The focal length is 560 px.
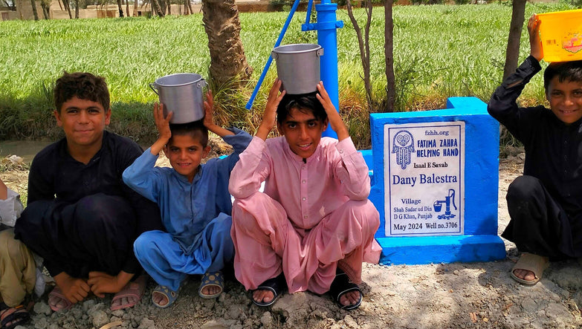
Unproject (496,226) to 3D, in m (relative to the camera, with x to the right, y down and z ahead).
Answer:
(1.10, 0.33, 3.06)

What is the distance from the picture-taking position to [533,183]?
2.64 meters

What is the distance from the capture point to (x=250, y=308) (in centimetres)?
265

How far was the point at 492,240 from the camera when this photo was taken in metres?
2.99

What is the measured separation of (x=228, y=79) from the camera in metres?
5.88

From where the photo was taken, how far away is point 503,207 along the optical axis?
12.5ft

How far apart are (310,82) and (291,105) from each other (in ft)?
0.43

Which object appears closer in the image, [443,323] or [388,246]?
[443,323]

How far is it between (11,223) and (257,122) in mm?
3287

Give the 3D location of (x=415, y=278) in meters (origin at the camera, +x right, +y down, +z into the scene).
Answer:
(0.63, 0.57, 2.86)

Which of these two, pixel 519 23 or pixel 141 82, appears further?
pixel 141 82

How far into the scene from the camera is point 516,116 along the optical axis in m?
2.75

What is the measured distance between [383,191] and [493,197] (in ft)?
1.93

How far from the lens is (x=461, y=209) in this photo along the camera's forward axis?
9.97 feet

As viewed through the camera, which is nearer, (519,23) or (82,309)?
(82,309)

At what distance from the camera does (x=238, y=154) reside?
2825 mm

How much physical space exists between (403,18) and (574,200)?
15.9 meters

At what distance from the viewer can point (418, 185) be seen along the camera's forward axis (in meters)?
3.01

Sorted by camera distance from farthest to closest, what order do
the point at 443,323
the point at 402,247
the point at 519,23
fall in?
the point at 519,23 > the point at 402,247 > the point at 443,323

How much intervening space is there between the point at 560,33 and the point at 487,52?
6270 millimetres

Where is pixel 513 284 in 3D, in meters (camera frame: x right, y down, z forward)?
(1.06, 0.57, 2.72)

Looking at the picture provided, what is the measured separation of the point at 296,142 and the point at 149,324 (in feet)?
3.55

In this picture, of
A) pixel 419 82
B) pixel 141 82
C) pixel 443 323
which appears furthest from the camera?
pixel 141 82
